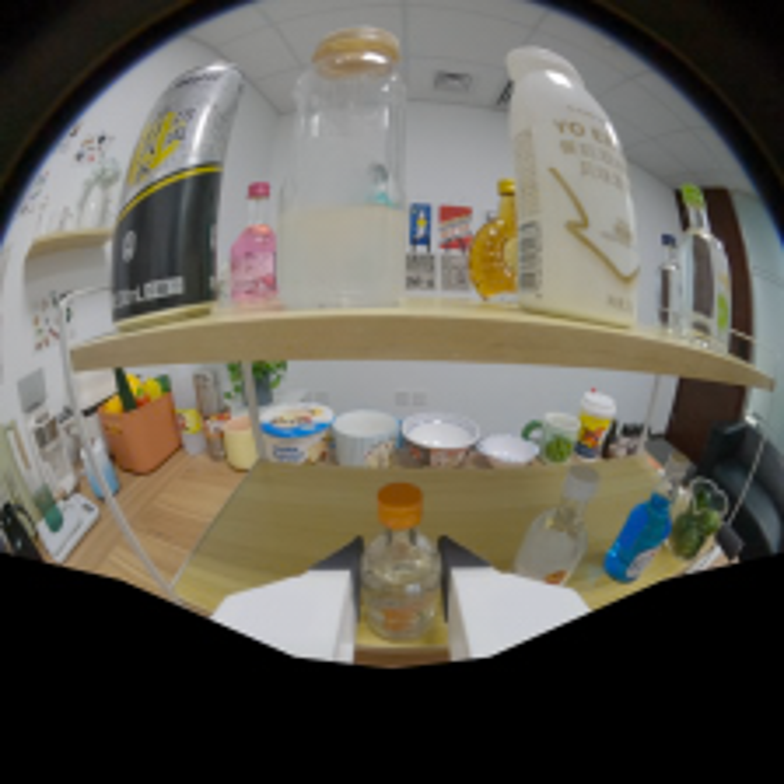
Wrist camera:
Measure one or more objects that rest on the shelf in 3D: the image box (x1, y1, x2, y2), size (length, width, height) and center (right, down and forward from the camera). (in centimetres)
clear glass bottle: [514, 466, 598, 584]; [3.7, 2.1, 9.8]; [8.5, 8.9, 13.0] cm

